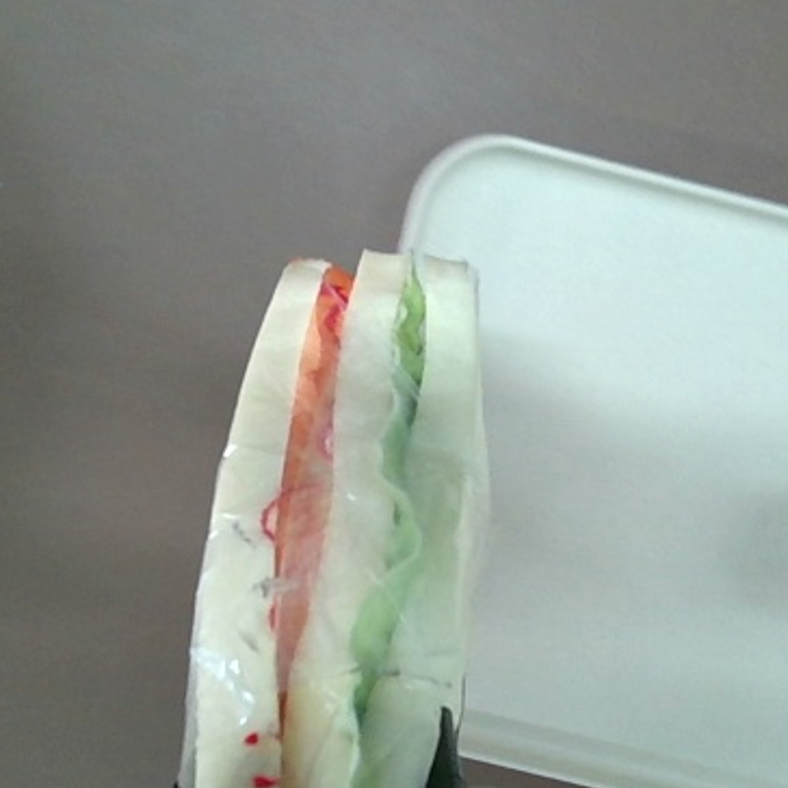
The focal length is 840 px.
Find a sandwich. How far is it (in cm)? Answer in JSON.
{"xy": [349, 496], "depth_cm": 15.5}
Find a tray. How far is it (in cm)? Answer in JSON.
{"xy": [730, 377], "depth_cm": 34.2}
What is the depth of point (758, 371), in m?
0.34
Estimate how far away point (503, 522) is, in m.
0.36
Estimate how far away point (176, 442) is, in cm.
36.8
